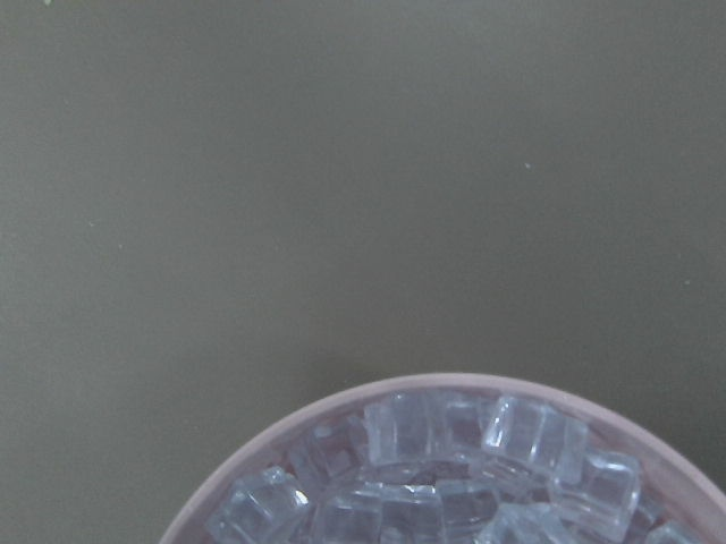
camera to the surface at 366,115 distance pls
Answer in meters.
Maybe 0.27 meters.
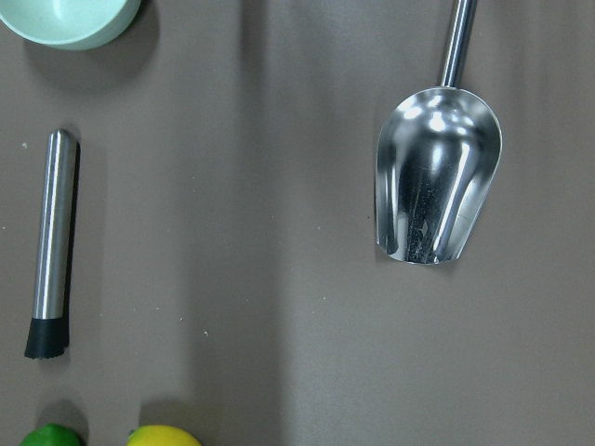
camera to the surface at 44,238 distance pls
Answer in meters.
Maybe 0.39 meters.
